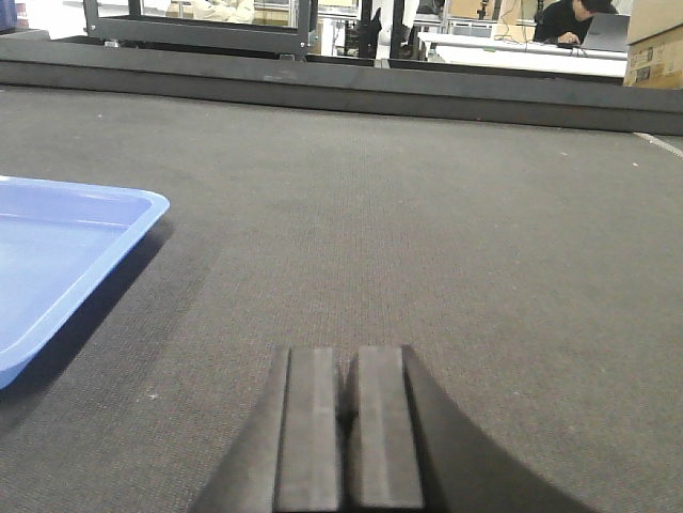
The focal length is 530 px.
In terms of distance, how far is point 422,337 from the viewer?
0.365 meters

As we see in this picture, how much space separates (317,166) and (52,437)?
1.556 ft

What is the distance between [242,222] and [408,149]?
348 mm

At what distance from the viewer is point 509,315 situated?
394 millimetres

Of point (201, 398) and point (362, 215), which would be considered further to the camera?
point (362, 215)

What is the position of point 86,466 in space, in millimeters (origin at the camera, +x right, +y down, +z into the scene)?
(-121, 109, 255)

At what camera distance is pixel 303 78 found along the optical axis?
0.936 metres

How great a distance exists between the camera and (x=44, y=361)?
32.1cm

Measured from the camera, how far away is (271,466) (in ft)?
0.256

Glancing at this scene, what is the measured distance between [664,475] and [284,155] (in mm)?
565

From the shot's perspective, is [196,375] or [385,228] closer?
[196,375]

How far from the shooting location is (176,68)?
3.091ft

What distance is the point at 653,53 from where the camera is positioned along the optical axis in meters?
1.007

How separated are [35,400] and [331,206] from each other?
0.341m

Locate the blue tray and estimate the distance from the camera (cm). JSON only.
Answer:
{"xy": [49, 258], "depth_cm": 42.5}

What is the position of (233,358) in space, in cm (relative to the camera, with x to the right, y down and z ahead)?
(-6.7, 7.5, 33.1)

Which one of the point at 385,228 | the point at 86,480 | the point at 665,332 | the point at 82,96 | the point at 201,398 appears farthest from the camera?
the point at 82,96

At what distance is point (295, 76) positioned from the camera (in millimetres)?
938
